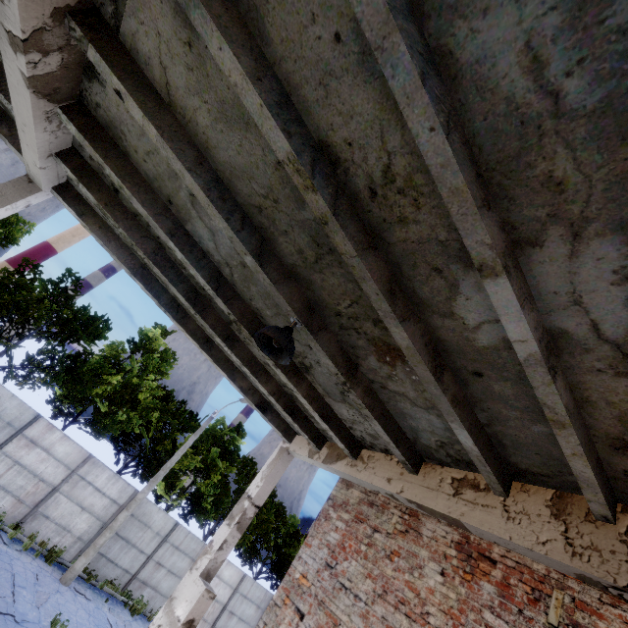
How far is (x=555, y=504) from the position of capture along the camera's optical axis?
12.0 feet

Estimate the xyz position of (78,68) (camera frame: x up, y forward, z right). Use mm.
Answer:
(2588, 3307, -2475)

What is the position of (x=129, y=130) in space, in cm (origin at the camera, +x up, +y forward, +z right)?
(214, 367, -216)

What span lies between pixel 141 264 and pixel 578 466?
6788 mm

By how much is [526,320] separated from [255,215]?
9.02 feet

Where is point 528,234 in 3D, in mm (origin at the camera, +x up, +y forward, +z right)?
(558, 2191, 1496)

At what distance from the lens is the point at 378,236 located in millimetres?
2840

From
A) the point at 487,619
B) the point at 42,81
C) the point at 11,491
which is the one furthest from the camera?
the point at 11,491

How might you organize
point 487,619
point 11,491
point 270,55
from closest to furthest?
point 270,55 < point 487,619 < point 11,491

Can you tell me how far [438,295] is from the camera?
2910 millimetres

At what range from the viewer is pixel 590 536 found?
3279 millimetres

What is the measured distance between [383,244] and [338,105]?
1.15 metres

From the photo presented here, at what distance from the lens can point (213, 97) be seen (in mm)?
2799

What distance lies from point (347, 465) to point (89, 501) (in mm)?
16261

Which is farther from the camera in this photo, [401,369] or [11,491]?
[11,491]

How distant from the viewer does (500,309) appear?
2.35 meters

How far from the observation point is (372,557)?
508 centimetres

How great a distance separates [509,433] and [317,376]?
269 centimetres

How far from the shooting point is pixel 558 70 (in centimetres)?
163

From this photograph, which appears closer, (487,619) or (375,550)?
(487,619)

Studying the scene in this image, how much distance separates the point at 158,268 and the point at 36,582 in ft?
50.3

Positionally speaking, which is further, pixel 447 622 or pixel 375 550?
pixel 375 550

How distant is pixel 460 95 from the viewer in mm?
1901
